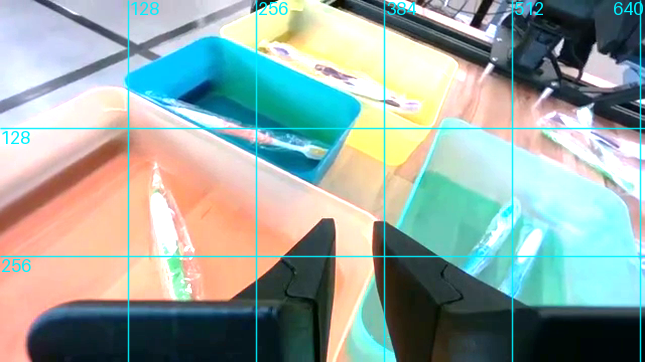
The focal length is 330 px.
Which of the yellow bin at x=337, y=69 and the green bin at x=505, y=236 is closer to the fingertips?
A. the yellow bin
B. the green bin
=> B
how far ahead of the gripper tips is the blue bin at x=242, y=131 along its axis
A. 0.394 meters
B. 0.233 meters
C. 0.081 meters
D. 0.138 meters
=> B
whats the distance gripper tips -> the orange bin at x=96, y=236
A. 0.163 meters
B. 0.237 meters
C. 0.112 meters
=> B
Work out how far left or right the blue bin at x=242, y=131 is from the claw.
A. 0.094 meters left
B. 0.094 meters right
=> A
